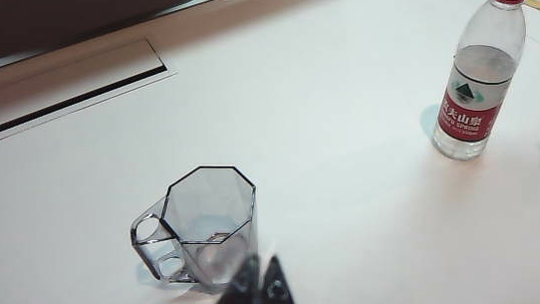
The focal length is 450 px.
[request] To get to the mug in this view, which way must the bottle slide, left or right?
[reply] left
[request] The mug stays where it is. Does the bottle need to move up or down in the image to get there?
[reply] down
